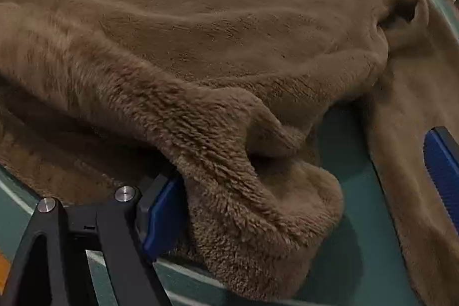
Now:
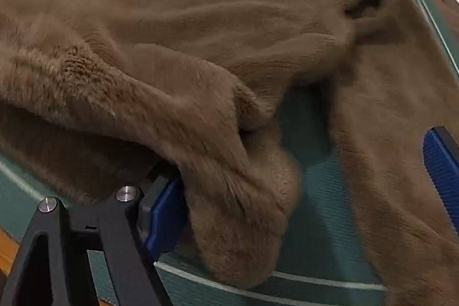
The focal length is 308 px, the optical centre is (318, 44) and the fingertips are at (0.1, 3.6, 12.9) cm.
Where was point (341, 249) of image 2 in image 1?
[383, 278]
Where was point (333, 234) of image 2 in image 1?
[376, 263]
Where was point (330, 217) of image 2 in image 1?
[373, 246]
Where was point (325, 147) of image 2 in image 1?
[369, 171]
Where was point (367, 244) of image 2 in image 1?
[413, 272]
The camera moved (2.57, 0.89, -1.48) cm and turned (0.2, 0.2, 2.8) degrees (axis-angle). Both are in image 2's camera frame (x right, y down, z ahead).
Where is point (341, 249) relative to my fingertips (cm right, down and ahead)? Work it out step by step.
Same point in image 1: (383, 278)
Lens distortion: too large to triangulate
Estimated depth ≈ 13.8 cm
Right of the camera ≈ 1.2 cm
Down from the camera ≈ 11.0 cm
Offset = (right, down, depth) - fingertips = (1.2, 11.0, 13.8) - (0.1, 3.6, 12.9) = (1.1, 7.4, 0.9) cm
Is that point where the fingertips would close? no
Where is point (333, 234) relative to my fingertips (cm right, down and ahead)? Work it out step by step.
Same point in image 1: (376, 263)
Lens distortion: too large to triangulate
Estimated depth ≈ 14.5 cm
Right of the camera ≈ 0.8 cm
Down from the camera ≈ 10.4 cm
Offset = (right, down, depth) - fingertips = (0.8, 10.4, 14.5) - (0.1, 3.6, 12.9) = (0.7, 6.8, 1.6) cm
Is that point where the fingertips would close? no
